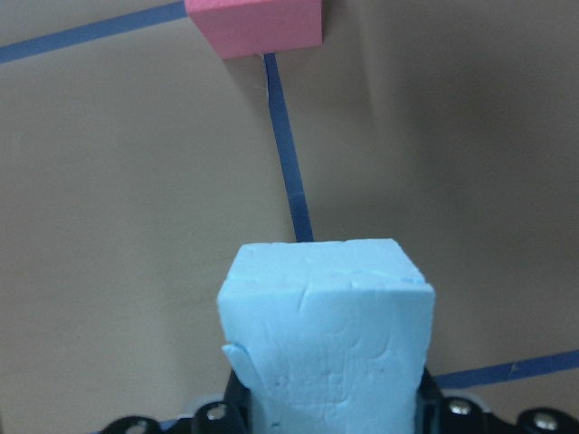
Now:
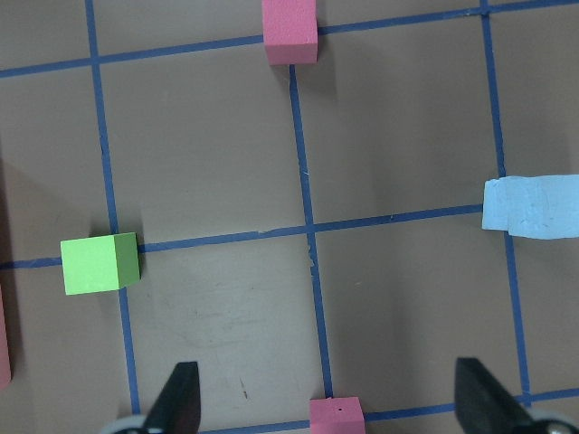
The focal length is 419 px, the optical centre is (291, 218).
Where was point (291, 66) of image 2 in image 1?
[269, 57]
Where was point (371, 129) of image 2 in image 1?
[454, 179]
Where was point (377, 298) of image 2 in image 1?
out of view
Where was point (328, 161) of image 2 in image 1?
hidden
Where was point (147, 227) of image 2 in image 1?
[9, 409]
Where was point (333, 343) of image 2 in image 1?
out of view
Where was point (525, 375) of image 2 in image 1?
out of view
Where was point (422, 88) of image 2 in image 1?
[564, 77]
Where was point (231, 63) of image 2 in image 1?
[143, 64]
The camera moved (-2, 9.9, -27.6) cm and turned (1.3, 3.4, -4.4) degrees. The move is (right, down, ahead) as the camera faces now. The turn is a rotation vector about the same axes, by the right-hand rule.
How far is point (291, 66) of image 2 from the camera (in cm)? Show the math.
Match in image 1: (269, 57)
Lens distortion: small
With the camera's turn undone = (269, 57) rotated by (-1.3, -3.4, 4.4) degrees = (256, 65)
Disparity in x = 256 - 291 = -35 px
Pixels from centre = 256 - 291 = -35 px
Depth = (focal length × move right - pixels from centre × move ahead) / disparity = (419 × (-2) - (-35) × (-27.6)) / (-35) = (-838 - 966) / (-35) = -1804 / (-35) = 51.5 cm
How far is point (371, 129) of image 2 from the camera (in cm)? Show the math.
Match in image 1: (454, 179)
Lens distortion: small
With the camera's turn undone = (454, 179) rotated by (-1.3, -3.4, 4.4) degrees = (428, 201)
Disparity in y = 201 - 129 = 72 px
Pixels from centre = 201 - 218 = -17 px
Depth = (focal length × move down - pixels from centre × move ahead) / disparity = (419 × 9.9 - (-17) × (-27.6)) / 72 = (4148.1 - 469.2) / 72 = 3678.9 / 72 = 51.1 cm
